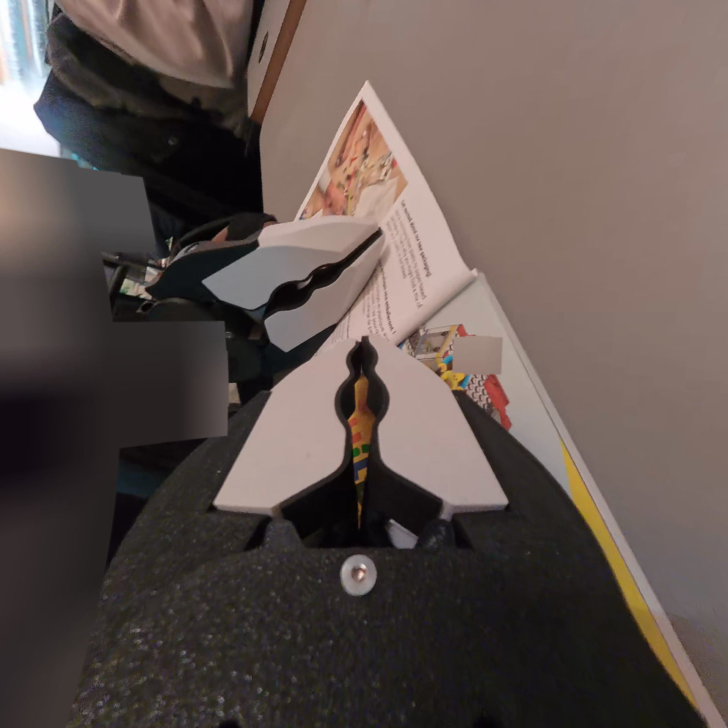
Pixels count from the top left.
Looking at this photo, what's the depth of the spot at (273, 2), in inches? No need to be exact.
16
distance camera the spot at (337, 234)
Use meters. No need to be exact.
0.14
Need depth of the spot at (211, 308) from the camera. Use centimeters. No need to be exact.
17
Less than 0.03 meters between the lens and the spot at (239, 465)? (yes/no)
No
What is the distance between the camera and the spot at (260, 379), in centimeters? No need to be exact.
23
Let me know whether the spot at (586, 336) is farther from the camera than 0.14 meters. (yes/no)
No
